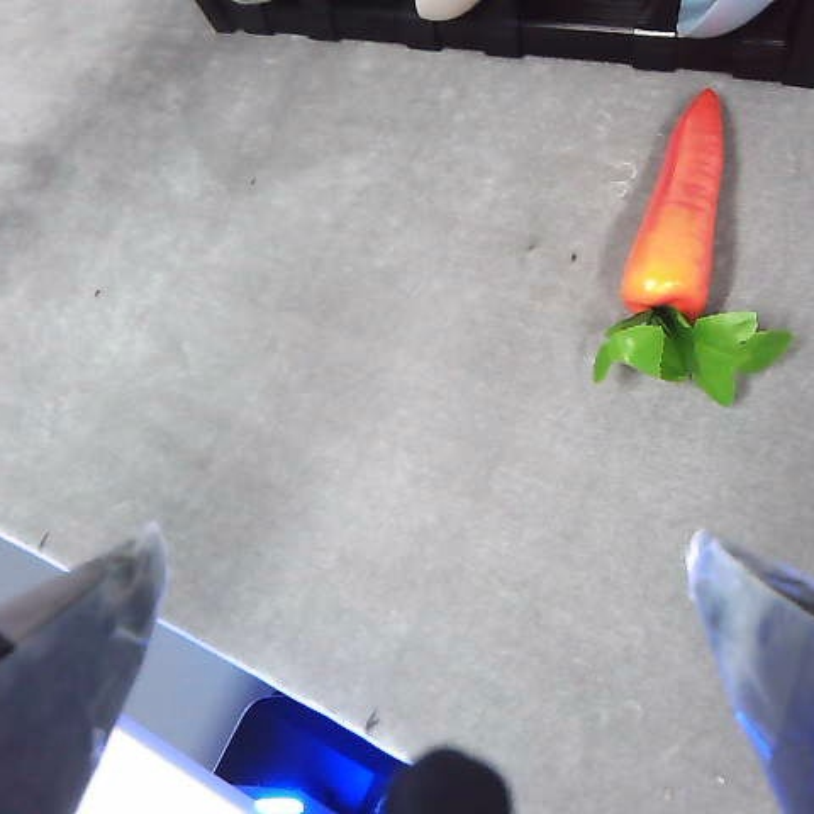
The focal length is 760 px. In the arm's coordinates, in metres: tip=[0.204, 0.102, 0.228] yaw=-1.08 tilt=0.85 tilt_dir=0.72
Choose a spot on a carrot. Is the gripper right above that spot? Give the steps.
Carrot: at (670, 343)
Spot straight below the gripper: (558, 686)
Gap right in the image ≈ 0.062 m
Gap up in the image ≈ 0.136 m
Image right, in the arm's axes = (cos(yaw), sin(yaw)) = (cos(-1.08), sin(-1.08)) = (0.471, -0.882)
Image up, in the arm's axes = (-sin(yaw), cos(yaw)) = (0.882, 0.471)
Move = gap right × image right + gap up × image up = 0.062 × (0.471, -0.882) + 0.136 × (0.882, 0.471) = (0.149, 0.009) m
Target = tip + move = (0.204, 0.102) + (0.149, 0.009) = (0.353, 0.111) m
Length of the move = √(0.149² + 0.009²) = 0.149 m
Lined up (within 0.02 m)? 0.149 ≥ 0.02, so no
